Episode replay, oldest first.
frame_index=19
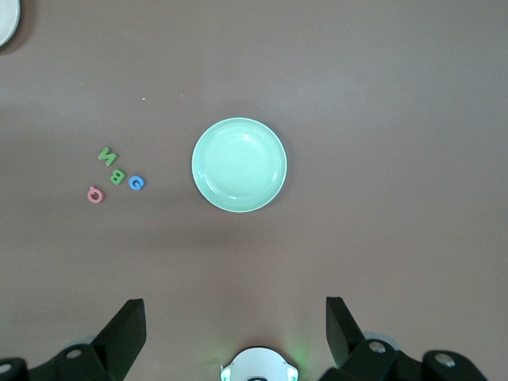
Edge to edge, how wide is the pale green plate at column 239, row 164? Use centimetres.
19.9 cm
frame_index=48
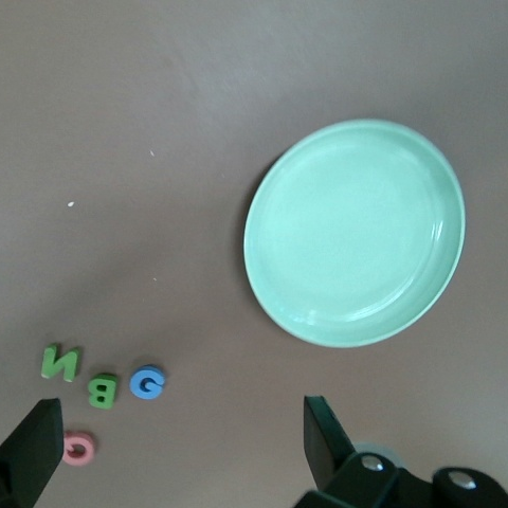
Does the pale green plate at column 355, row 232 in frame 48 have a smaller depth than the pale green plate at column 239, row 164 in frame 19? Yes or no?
yes
